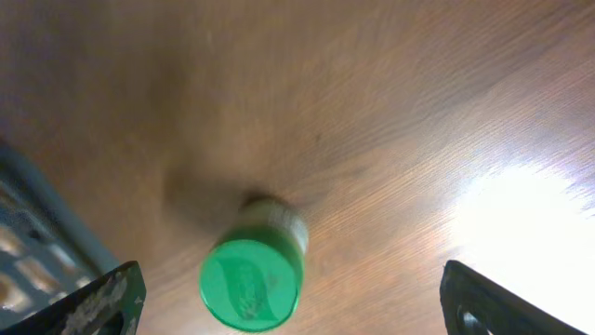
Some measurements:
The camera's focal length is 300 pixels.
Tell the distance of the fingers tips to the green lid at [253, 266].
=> 100 millimeters
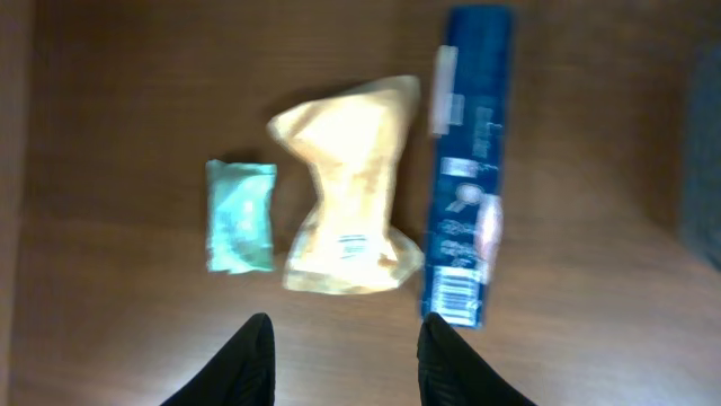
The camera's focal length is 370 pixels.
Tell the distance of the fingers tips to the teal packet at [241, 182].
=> 304 millimeters
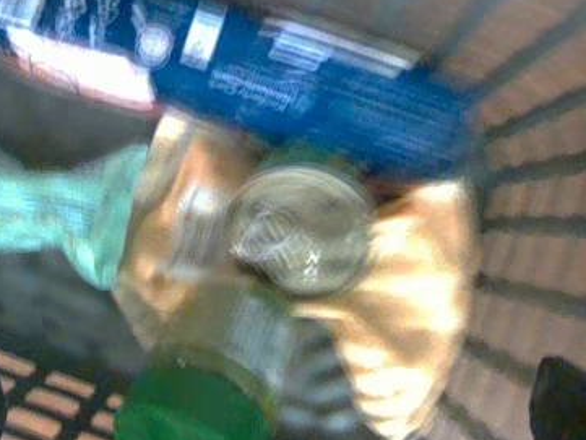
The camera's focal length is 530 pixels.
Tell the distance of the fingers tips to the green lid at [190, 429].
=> 139 millimeters
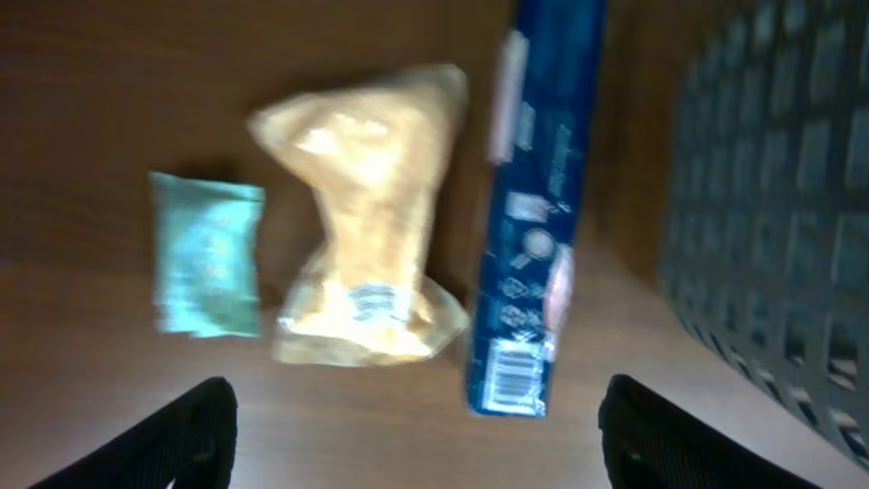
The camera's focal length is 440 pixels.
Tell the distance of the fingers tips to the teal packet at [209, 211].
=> 265 millimeters
